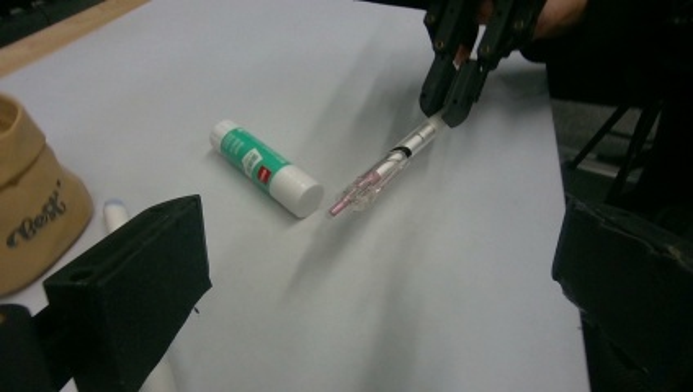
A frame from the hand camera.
Operator: Relative to the camera, is the tan round holder at 33,221 farther off than the white marker at 115,214? Answer yes or no.
Robot: no
Operator: Which of pixel 543,347 and the green-and-white glue stick at 265,169 is at the front, depth-wise?
Robot: pixel 543,347
Operator: how much behind pixel 545,276 is pixel 590,159
Measure in cm. A rough figure will do. Just the number.
Robot: 94
